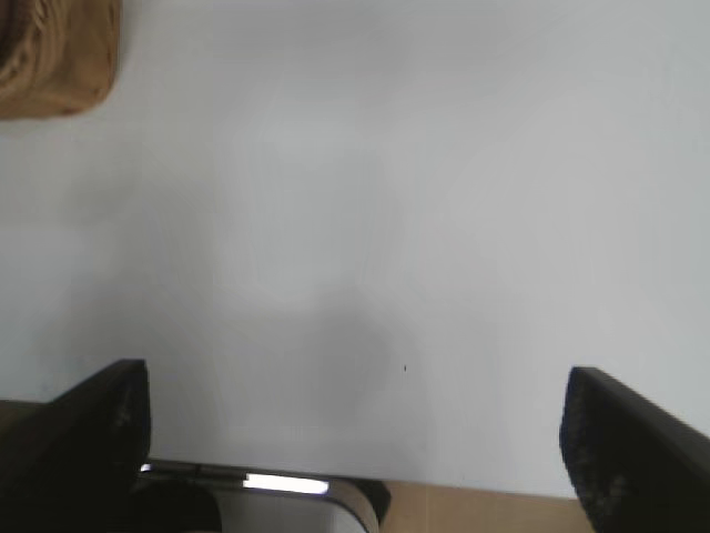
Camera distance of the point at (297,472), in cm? Maybe 28cm.
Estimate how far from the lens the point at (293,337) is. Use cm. The camera is 29cm from the point at (293,337).
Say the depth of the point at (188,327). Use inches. Depth: 12in.
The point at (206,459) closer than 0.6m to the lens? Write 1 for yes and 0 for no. 1
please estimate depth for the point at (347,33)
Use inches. I'd estimate 13in.
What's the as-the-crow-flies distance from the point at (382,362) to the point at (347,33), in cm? That's roughly 18cm.
